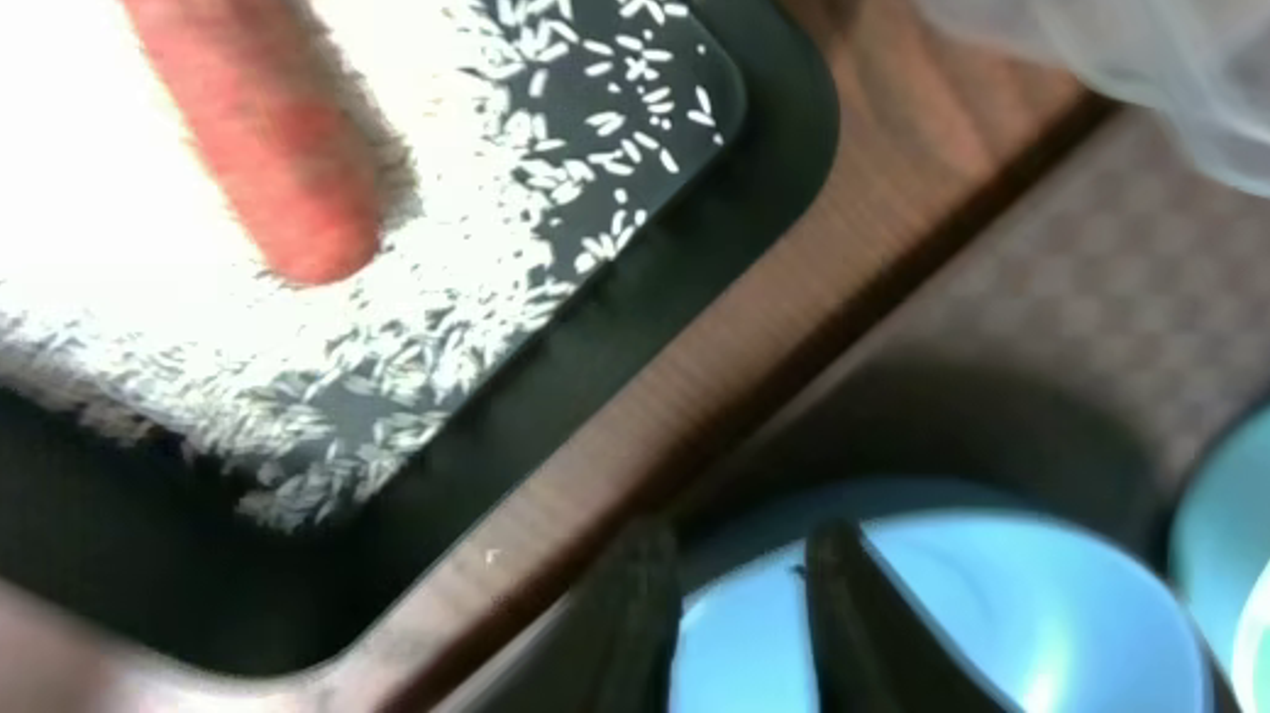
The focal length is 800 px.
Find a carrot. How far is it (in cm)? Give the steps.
Position in the image: (282, 150)
Opposite edges: (157, 71), (281, 2)
Span in the image = √((281 − 157)² + (71 − 2)²) = 142 px
Physical span ≈ 2.5 cm
Distance from the camera = focal length × physical span / span in the image = 800 × 2.5 / 142 = 14.1 cm
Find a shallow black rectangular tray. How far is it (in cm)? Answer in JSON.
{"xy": [81, 518], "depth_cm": 17.5}
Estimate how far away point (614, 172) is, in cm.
18.9
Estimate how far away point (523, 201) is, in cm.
18.6
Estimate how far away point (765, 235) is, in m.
0.166
